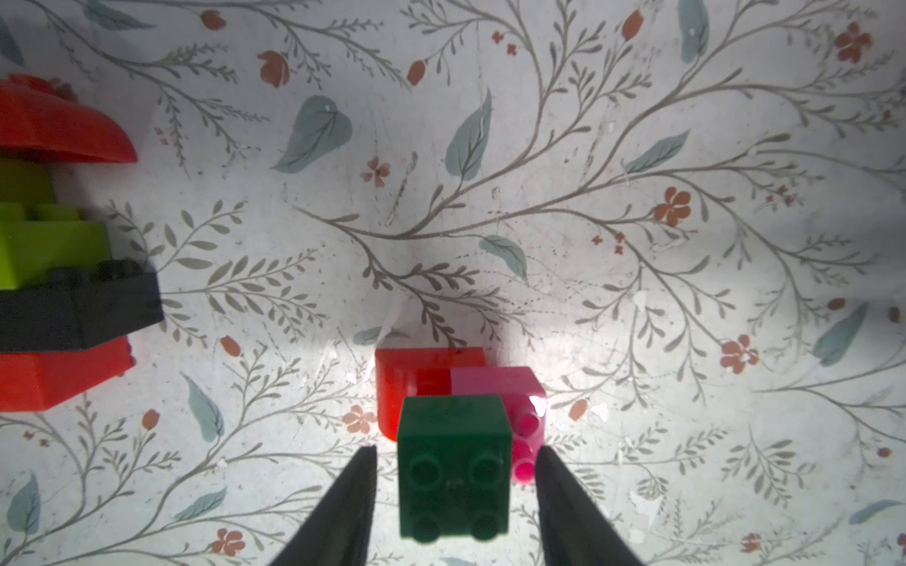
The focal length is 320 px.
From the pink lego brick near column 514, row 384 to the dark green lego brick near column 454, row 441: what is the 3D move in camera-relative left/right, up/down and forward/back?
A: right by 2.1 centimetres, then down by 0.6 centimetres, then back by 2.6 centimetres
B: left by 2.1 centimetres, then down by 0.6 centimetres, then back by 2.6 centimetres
B

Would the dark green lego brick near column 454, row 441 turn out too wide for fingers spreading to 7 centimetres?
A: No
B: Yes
A

